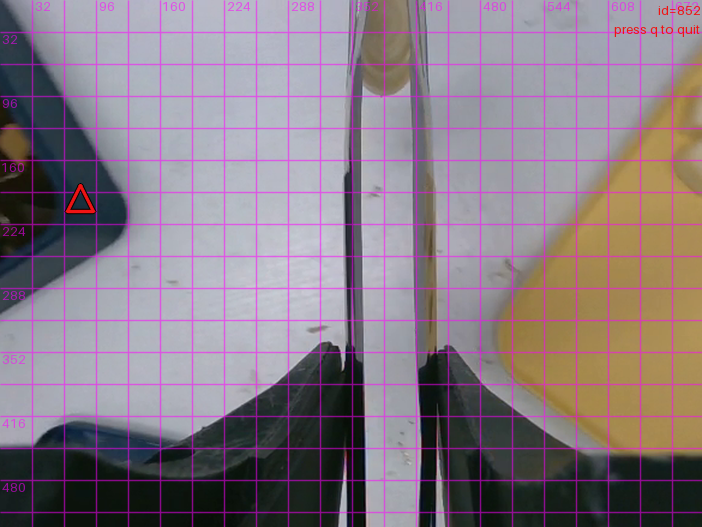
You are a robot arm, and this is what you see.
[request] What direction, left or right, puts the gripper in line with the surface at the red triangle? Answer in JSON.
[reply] {"answer": "left"}
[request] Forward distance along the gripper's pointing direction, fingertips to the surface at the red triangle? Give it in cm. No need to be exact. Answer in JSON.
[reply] {"answer_cm": 14}
